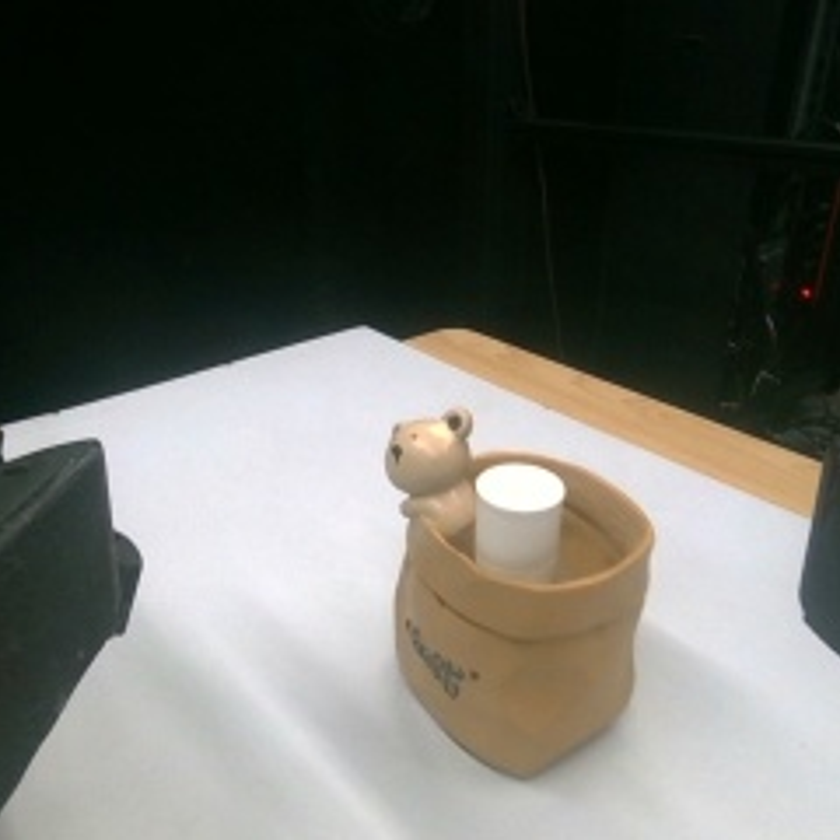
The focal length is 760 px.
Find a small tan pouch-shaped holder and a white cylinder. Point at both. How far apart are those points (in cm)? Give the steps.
Small tan pouch-shaped holder: pixel (516, 649), depth ≈ 21.8 cm
White cylinder: pixel (519, 488), depth ≈ 21.4 cm
Offset across the image ≈ 4.7 cm
Depth offset = 21.8 − 21.4 = 0.4 cm
Straight-line distance = √(offset across the image² + depth offset²) = √(4.7² + 0.4²) = 4.7 cm
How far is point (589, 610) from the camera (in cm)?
21.3
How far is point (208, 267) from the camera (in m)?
1.22
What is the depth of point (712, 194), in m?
1.40
